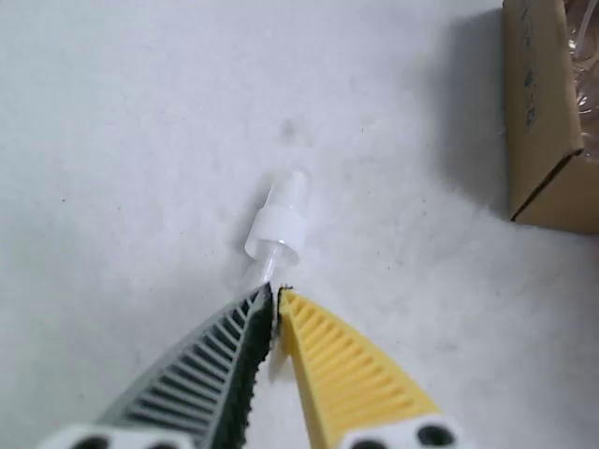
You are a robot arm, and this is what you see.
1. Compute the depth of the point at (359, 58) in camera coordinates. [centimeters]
23.4 centimeters
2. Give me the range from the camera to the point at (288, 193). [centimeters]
18.2 centimeters
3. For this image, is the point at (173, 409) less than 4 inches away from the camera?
Yes
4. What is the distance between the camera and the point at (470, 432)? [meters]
0.146 meters
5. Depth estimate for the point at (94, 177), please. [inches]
7.9 inches
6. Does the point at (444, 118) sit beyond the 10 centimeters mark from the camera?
Yes
